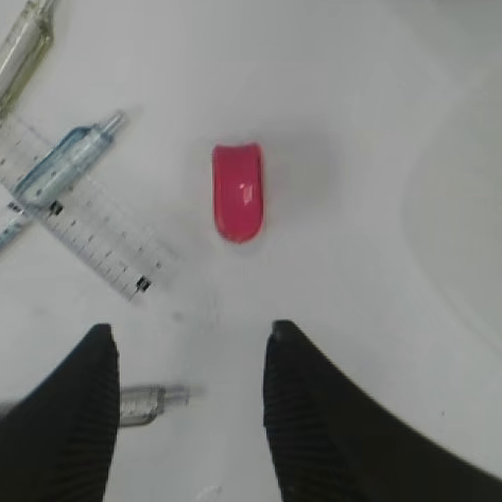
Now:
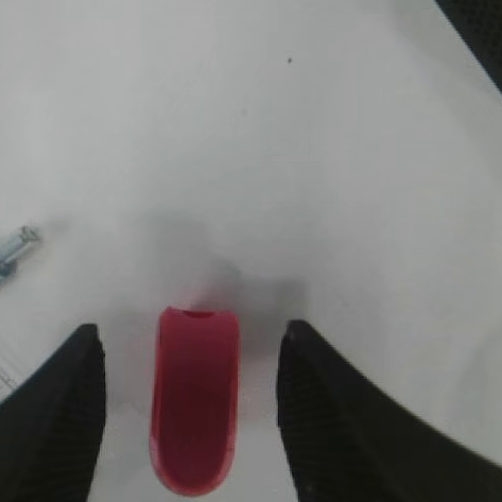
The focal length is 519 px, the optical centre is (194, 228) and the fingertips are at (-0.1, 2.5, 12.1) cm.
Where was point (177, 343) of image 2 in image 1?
[224, 161]
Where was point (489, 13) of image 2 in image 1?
out of view
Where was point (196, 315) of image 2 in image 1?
[235, 147]
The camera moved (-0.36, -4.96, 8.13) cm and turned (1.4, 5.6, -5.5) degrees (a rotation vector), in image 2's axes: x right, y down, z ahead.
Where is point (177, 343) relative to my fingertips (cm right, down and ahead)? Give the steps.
Same point in image 1: (224, 161)
Lens distortion: small
Corrected for the turn = (224, 161) rotated by (-1.4, -5.6, 5.5) degrees = (179, 175)
Parallax in y = 175 - 343 = -168 px
Pixels from centre = 175 - 228 = -53 px
Depth = (focal length * move down - pixels from centre * move ahead) / parallax = (519 * (-4.96) - (-53) * 8.13) / (-168) = (-2574.24 - (-430.89)) / (-168) = -2143.35 / (-168) = 12.8 cm
Right of the camera = (x - centre x) * depth / focal length = (177 - 194) * 12.8 / 519 = -0.4 cm
Down from the camera = (y - centre y) * depth / focal length = (343 - 228) * 12.8 / 519 = 2.8 cm
Offset = (right, down, depth) - fingertips = (-0.4, 2.8, 12.8) - (-0.1, 2.5, 12.1) = (-0.3, 0.3, 0.7) cm
Between the fingers? yes
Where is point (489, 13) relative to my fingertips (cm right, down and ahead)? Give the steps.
Same point in image 1: out of view, so can't triangulate
Depth by eye ~ 12.8 cm
Right of the camera = (x - centre x) * depth / focal length = (489 - 194) * 12.8 / 519 = 7.3 cm
Down from the camera = (y - centre y) * depth / focal length = (13 - 228) * 12.8 / 519 = -5.3 cm
Offset = (right, down, depth) - fingertips = (7.3, -5.3, 12.8) - (-0.1, 2.5, 12.1) = (7.4, -7.8, 0.7) cm
Between the fingers? no
